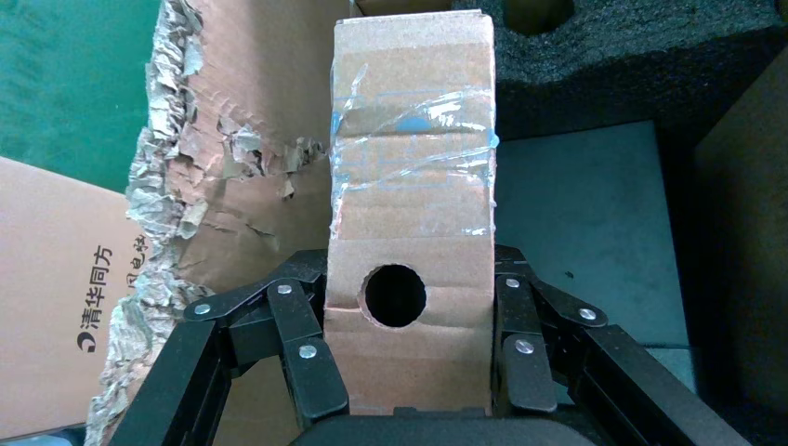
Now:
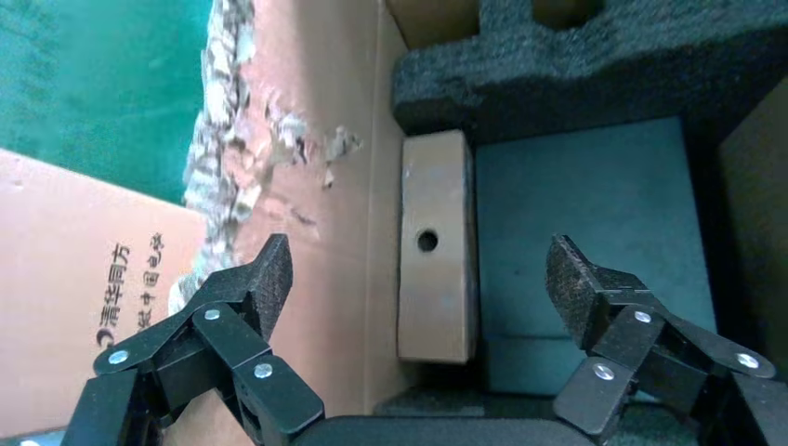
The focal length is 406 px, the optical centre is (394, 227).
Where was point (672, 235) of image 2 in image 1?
[645, 240]
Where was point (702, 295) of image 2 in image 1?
[674, 300]
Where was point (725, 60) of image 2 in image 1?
[692, 66]
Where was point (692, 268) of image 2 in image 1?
[664, 274]
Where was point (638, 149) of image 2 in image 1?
[613, 153]
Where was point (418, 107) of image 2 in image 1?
hidden
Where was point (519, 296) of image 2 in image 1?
hidden
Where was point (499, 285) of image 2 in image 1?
hidden
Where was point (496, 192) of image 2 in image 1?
hidden
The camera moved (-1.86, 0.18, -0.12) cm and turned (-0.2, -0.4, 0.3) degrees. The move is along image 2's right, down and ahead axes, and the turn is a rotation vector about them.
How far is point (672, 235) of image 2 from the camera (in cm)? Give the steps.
In image 1: (645, 240)
Lens distortion: small
With the camera's turn undone = (645, 240) rotated by (0.2, 0.4, -0.3) degrees = (649, 237)
Shift in x = 649 - 672 = -23 px
Pixels from centre = 649 - 394 = 255 px
Depth = (focal length * move right - pixels from centre * move ahead) / shift = (406 * (-1.86) - 255 * (-0.12)) / (-23) = (-755.16 - (-30.6)) / (-23) = -724.56 / (-23) = 31.5 cm
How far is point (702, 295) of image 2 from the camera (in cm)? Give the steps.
In image 1: (674, 300)
Lens distortion: small
With the camera's turn undone = (674, 300) rotated by (0.2, 0.4, -0.3) degrees = (678, 297)
Shift in x = 678 - 702 = -24 px
Pixels from centre = 678 - 394 = 284 px
Depth = (focal length * move right - pixels from centre * move ahead) / shift = (406 * (-1.86) - 284 * (-0.12)) / (-24) = (-755.16 - (-34.08)) / (-24) = -721.08 / (-24) = 30.0 cm
